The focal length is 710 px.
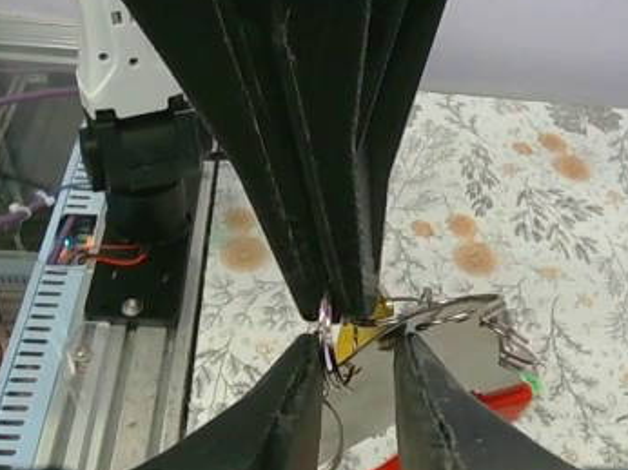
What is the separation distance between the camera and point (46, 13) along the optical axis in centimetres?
80.7

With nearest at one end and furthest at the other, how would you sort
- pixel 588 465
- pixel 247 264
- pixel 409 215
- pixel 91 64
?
pixel 91 64, pixel 588 465, pixel 247 264, pixel 409 215

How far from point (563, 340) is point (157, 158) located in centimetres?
35.0

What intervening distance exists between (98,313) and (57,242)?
0.089 metres

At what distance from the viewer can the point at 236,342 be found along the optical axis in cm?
54.7

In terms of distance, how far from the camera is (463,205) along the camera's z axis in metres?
0.669

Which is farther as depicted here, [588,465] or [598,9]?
[598,9]

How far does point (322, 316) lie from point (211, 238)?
0.482 meters

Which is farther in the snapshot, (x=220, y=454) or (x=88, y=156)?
(x=88, y=156)

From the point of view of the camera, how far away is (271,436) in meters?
0.092

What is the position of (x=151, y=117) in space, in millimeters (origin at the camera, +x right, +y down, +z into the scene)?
(-109, -80, 494)

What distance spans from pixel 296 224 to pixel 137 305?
0.444 meters

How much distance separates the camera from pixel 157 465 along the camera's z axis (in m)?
0.083

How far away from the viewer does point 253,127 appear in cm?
12.2

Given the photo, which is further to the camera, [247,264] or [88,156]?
[247,264]

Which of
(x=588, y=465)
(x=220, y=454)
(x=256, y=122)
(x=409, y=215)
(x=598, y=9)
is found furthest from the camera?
(x=598, y=9)

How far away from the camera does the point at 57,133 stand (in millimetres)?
722

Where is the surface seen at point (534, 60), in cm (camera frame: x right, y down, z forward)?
(26.4, -20.8, 83.9)

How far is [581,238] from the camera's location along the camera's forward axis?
653mm

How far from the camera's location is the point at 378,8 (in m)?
0.132

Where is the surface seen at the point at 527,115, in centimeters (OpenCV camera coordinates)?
(23.7, -13.3, 77.7)

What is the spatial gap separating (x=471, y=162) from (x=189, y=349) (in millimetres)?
345

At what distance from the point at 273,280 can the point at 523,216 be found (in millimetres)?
251
